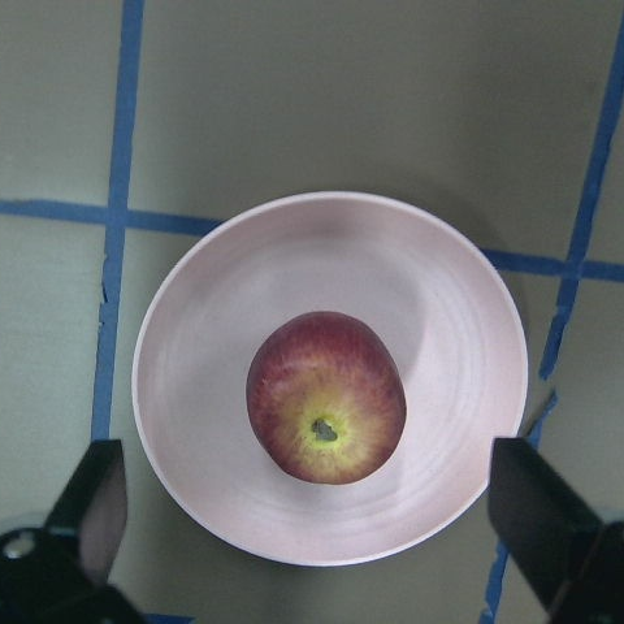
Operator: Need the farther of the plate and the apple from the camera. Answer in a sentence.
Robot: Seen from the camera, of the plate and the apple the further one is the plate.
Operator: I'd like to know the width of the apple. Tell me briefly.
Robot: The apple has a width of 6.8 cm.
Operator: how wide would u say the plate is
Tell me briefly.
Robot: For the plate, the width is 19.4 cm.
